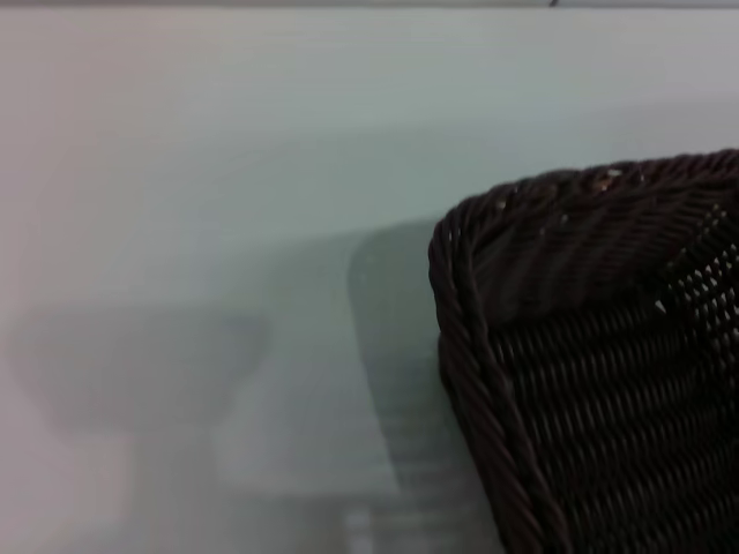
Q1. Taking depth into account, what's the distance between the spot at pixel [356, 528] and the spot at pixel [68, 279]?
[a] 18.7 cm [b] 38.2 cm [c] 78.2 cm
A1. a

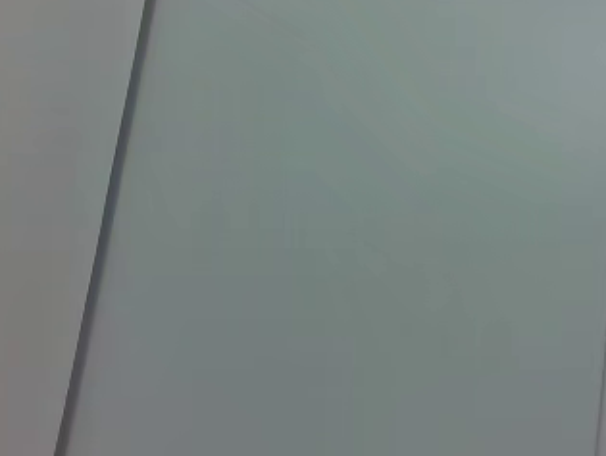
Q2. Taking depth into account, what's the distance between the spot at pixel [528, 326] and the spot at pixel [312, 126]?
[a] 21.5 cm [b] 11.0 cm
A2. a

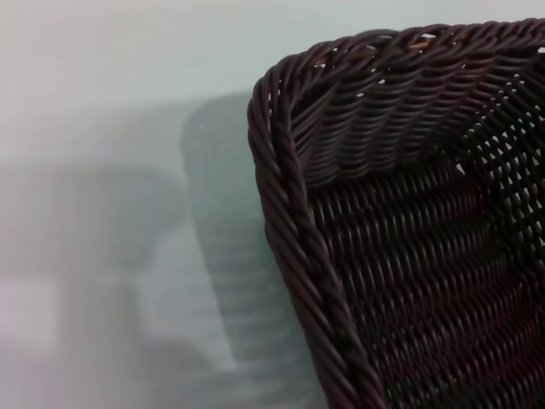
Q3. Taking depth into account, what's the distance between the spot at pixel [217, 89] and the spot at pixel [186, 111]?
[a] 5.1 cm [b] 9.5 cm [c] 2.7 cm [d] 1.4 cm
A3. c

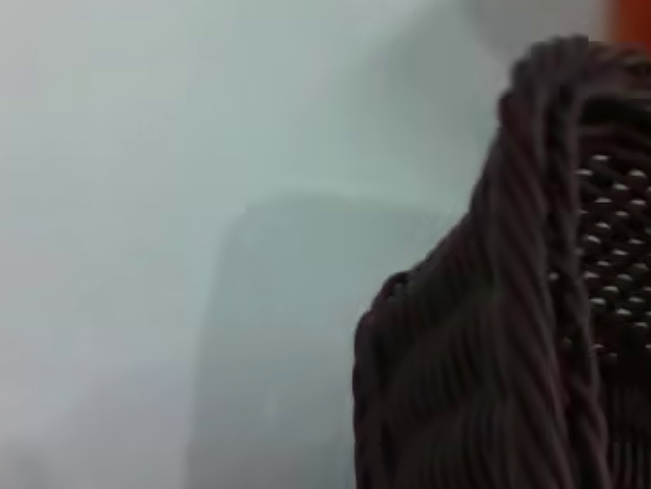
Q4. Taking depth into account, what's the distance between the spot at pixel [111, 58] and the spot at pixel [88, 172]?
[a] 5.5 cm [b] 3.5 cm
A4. a

